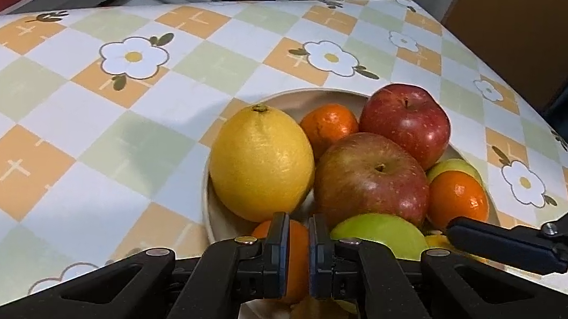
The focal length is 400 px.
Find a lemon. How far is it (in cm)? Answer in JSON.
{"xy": [259, 163], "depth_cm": 18.6}
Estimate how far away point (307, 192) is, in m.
0.203
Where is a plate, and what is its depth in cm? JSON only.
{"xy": [221, 223], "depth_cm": 19.7}
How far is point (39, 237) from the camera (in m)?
0.173
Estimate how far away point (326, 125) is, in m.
0.245
